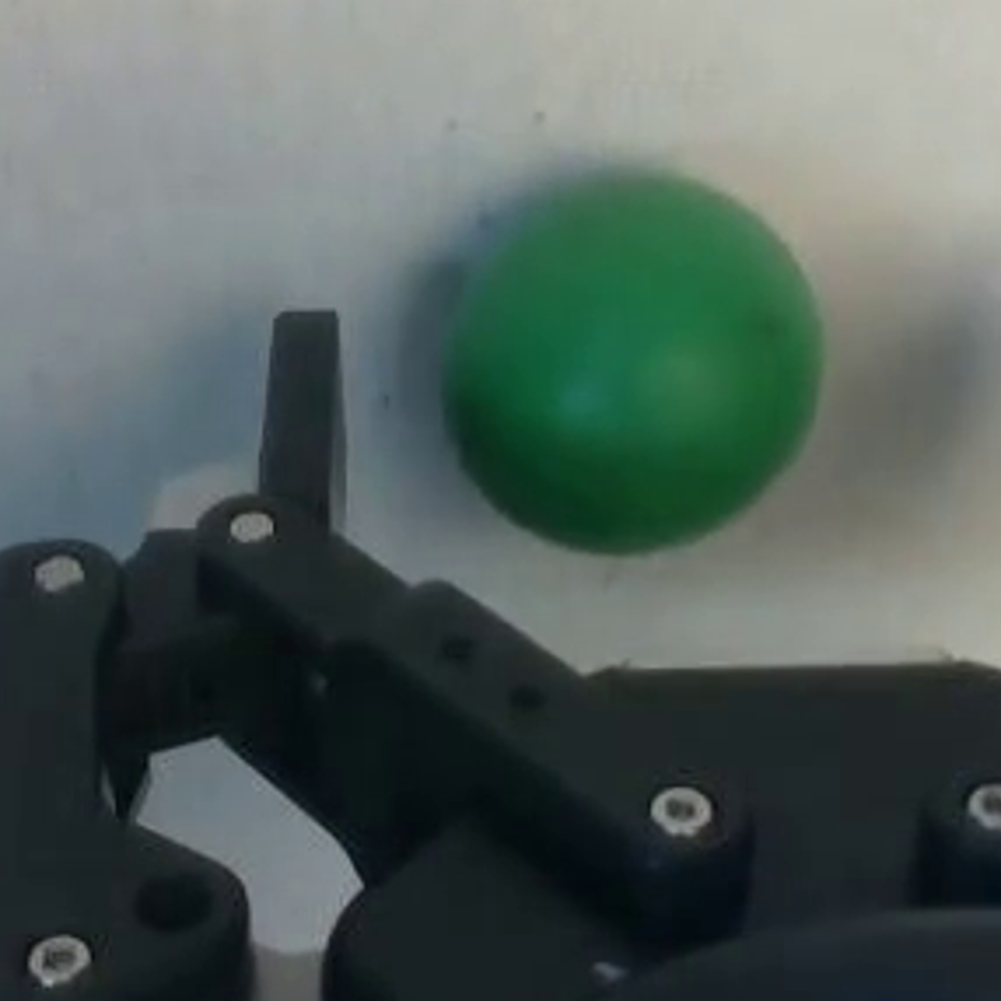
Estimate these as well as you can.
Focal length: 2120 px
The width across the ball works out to 1.7 inches.
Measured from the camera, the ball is 8.7 inches away.
